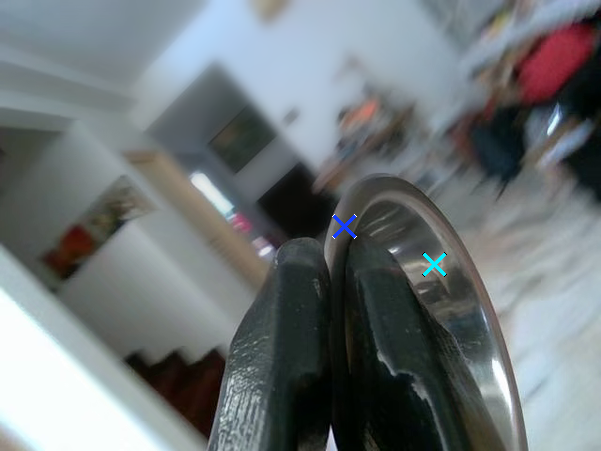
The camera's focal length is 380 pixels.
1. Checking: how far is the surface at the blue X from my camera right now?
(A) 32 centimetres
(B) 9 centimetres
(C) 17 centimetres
(B) 9 centimetres
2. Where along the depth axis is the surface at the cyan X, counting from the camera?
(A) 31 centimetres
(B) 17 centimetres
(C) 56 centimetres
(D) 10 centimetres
(B) 17 centimetres
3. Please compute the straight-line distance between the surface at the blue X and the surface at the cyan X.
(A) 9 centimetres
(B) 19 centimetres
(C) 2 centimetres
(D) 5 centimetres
(A) 9 centimetres
